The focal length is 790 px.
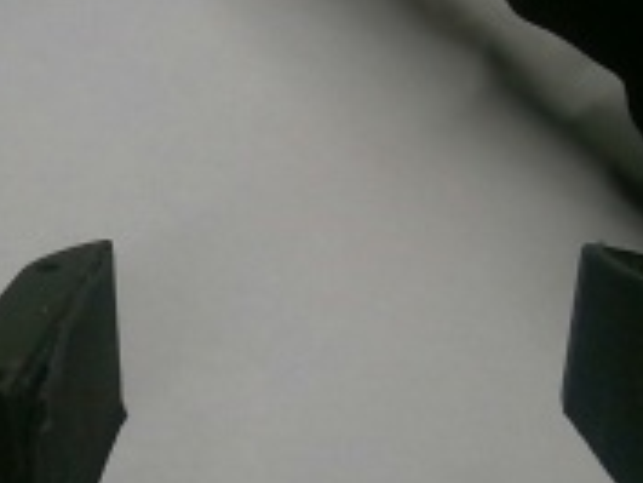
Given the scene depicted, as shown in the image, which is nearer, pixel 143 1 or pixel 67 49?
pixel 67 49

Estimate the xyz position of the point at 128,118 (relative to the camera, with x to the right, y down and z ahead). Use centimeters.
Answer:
(-5.1, -3.3, 20.9)

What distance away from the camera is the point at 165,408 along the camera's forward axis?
0.557 ft

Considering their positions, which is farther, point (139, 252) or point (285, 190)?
point (285, 190)

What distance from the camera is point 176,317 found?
0.604 ft

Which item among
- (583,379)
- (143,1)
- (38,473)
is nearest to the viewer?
(38,473)

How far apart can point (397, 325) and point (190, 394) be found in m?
0.068

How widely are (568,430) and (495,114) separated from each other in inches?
4.91

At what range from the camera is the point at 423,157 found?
0.870 ft

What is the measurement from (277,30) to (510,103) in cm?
10.0

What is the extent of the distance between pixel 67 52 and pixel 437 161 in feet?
0.405

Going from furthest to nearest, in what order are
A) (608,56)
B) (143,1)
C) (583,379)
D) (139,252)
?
(608,56)
(143,1)
(139,252)
(583,379)

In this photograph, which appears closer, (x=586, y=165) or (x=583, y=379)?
(x=583, y=379)

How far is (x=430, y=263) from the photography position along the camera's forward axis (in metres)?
0.240

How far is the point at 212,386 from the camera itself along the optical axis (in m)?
0.179

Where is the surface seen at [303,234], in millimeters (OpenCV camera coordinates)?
(-5, -2, 219)

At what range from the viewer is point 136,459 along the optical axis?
0.160 m

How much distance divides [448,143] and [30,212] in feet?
0.492

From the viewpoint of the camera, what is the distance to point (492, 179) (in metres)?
0.278

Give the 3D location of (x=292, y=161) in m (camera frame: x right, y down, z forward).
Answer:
(-0.009, -0.023, 0.232)

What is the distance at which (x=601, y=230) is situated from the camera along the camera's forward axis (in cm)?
29.6

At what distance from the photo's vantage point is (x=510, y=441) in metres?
0.217
